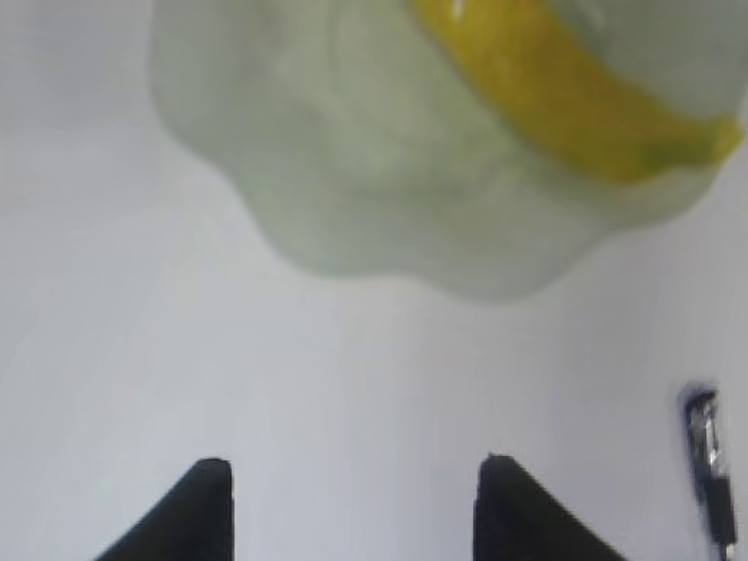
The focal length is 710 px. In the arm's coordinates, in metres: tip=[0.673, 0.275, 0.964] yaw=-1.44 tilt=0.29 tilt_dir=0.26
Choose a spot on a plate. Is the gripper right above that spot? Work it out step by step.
Plate: at (312, 173)
Going straight down, the gripper lands at: (365, 360)
Gap right in the picture: about -0.023 m
Gap up in the picture: about 0.079 m
Picture right, in the arm's axes = (cos(yaw), sin(yaw)) = (cos(-1.44), sin(-1.44)) = (0.130, -0.991)
Picture up, in the arm's axes = (-sin(yaw), cos(yaw)) = (0.991, 0.130)
Move = gap right * picture right + gap up * picture up = -0.023 * (0.130, -0.991) + 0.079 * (0.991, 0.130) = (0.075, 0.033) m
Goal = tip + move = (0.673, 0.275) + (0.075, 0.033) = (0.748, 0.308) m
Length of the move = sqrt(0.075^2 + 0.033^2) = 0.082 m
Lined up (within 0.02 m)? 0.082 >= 0.02, so no
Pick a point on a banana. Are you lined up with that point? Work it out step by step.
Banana: at (558, 85)
Going straight down, the gripper lands at: (365, 360)
Gap right in the picture: about 0.067 m
Gap up in the picture: about 0.104 m
Picture right, in the arm's axes = (cos(yaw), sin(yaw)) = (cos(-1.44), sin(-1.44)) = (0.130, -0.991)
Picture up, in the arm's axes = (-sin(yaw), cos(yaw)) = (0.991, 0.130)
Move = gap right * picture right + gap up * picture up = 0.067 * (0.130, -0.991) + 0.104 * (0.991, 0.130) = (0.112, -0.053) m
Goal = tip + move = (0.673, 0.275) + (0.112, -0.053) = (0.785, 0.222) m
Length of the move = sqrt(0.112^2 + (-0.053)^2) = 0.124 m
Lined up (within 0.02 m)? 0.124 >= 0.02, so no
